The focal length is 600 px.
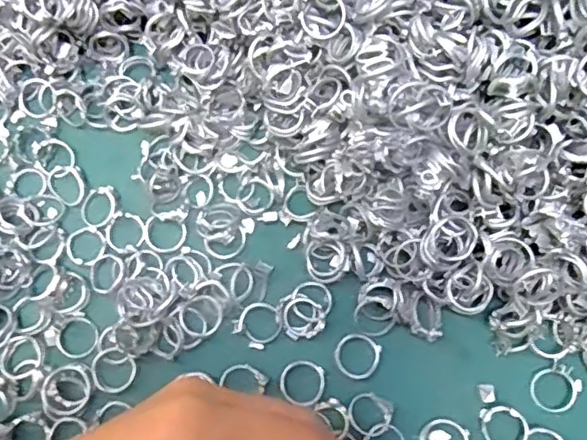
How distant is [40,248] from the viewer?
0.313 metres

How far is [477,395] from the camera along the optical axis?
0.955ft

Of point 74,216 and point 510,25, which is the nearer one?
point 510,25

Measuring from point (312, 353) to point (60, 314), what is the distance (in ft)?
0.416

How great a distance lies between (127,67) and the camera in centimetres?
34.2

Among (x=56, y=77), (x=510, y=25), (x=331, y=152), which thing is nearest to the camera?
(x=510, y=25)

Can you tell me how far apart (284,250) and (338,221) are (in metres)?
0.032

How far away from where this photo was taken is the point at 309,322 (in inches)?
11.78

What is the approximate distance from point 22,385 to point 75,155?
0.122 meters

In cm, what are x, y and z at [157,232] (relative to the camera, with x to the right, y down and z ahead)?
(-7.2, 0.7, 32.0)

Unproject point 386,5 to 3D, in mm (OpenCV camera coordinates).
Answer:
(41, -95, 266)

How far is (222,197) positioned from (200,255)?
0.034 meters

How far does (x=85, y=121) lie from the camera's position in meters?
0.332

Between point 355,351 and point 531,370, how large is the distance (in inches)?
3.36

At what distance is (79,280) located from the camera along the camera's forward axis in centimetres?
30.8

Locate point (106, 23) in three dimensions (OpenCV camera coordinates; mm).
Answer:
(-101, -106, 326)

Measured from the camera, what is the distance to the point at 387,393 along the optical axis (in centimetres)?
29.1

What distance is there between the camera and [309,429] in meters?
0.195

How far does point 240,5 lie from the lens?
11.64 inches

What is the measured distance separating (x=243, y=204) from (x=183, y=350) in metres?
0.081

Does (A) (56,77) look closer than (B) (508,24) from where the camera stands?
No

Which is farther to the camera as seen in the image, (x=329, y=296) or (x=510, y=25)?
(x=329, y=296)

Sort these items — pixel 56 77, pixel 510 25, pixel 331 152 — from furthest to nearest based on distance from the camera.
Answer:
1. pixel 56 77
2. pixel 331 152
3. pixel 510 25
